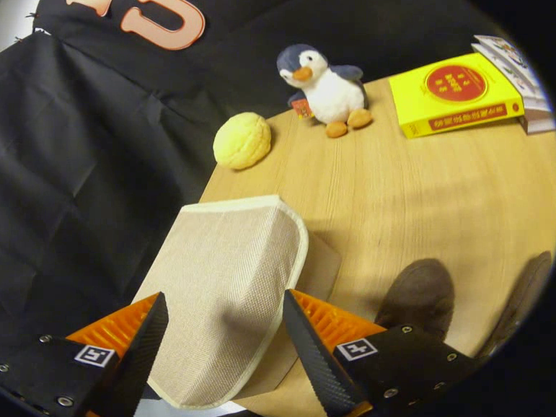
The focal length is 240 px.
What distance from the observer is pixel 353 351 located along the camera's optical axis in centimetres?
7.3

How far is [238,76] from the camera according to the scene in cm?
67.1

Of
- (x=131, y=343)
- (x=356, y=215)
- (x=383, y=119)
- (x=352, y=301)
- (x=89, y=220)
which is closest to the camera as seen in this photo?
(x=131, y=343)

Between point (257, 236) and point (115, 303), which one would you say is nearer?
point (257, 236)

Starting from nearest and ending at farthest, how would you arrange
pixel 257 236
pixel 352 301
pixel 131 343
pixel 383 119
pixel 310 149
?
pixel 131 343 < pixel 257 236 < pixel 352 301 < pixel 383 119 < pixel 310 149

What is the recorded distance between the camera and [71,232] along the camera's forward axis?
0.592 meters

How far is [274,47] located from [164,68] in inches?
17.90

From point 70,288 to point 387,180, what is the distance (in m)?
0.994

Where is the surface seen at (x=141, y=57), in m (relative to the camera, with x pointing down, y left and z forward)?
(-0.672, 0.477, 0.612)

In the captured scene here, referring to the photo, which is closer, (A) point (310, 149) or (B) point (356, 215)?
(B) point (356, 215)

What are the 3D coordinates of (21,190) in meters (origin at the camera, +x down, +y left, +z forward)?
(-0.060, 0.859, 0.445)

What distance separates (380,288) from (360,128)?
0.335 m

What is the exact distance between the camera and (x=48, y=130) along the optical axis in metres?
0.519

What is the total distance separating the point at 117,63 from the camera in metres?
0.635

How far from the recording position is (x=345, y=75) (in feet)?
1.184

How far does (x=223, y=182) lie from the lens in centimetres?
63.4

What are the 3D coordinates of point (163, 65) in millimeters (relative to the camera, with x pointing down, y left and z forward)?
(-623, 393, 655)

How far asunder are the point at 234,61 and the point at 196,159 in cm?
53.8

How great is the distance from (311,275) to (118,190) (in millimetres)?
830

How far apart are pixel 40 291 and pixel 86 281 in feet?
0.671

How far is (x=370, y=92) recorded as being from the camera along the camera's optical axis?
45.7 cm

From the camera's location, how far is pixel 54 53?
44.1 centimetres
